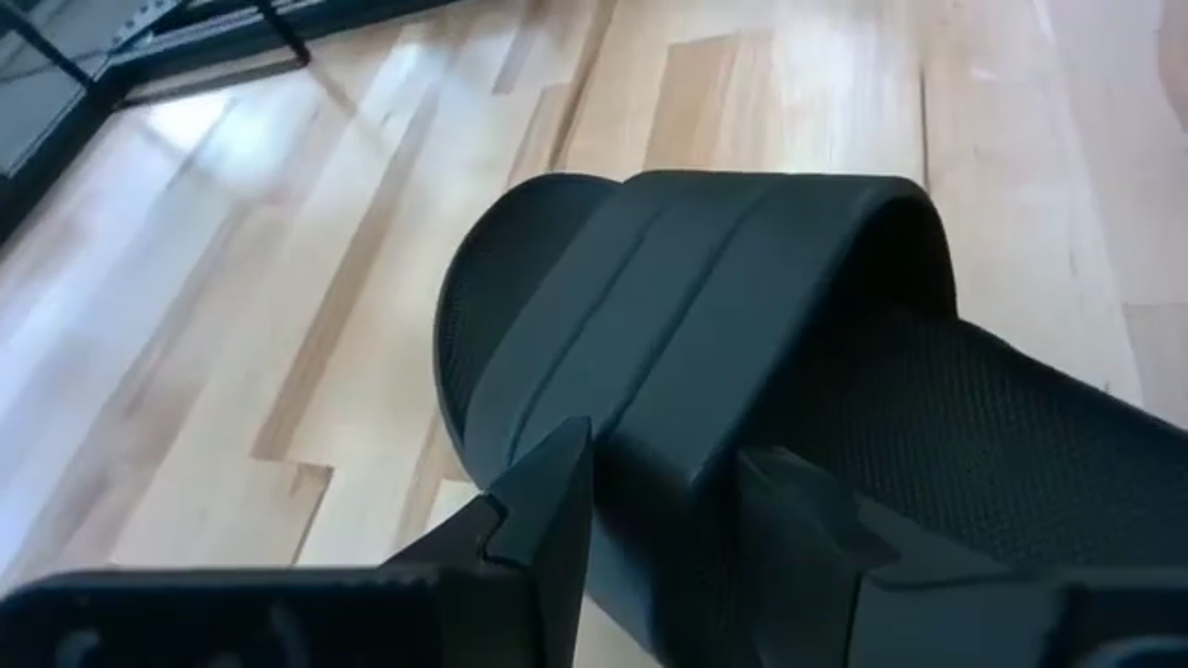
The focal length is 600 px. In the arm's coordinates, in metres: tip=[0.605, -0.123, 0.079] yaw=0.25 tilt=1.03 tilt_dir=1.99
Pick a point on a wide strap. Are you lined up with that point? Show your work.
Wide strap: at (650, 466)
Going straight down, the gripper lands at: (654, 444)
Error right in the image ≈ 0.000 m
Error up in the image ≈ -0.007 m
Image right, in the arm's axes = (cos(yaw), sin(yaw)) = (cos(0.25), sin(0.25)) = (0.969, 0.247)
Image up, in the arm's axes = (-sin(yaw), cos(yaw)) = (-0.247, 0.969)
Move = error right × image right + error up × image up = 0.000 × (0.969, 0.247) + (-0.007) × (-0.247, 0.969) = (0.002, -0.007) m
New position = tip + move = (0.605, -0.123) + (0.002, -0.007) = (0.607, -0.130) m
Length of the move = √(0.002² + (-0.007)²) = 0.007 m
Lined up (within 0.02 m)? 0.007 < 0.02, so yes
